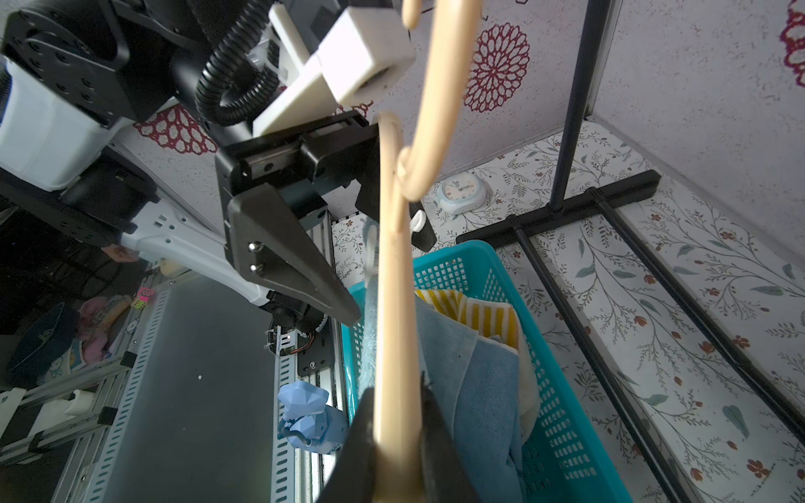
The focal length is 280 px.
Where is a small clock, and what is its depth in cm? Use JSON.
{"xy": [461, 194], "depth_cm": 63.8}
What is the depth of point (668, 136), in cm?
56.9
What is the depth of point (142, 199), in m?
0.336
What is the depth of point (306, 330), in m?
0.543
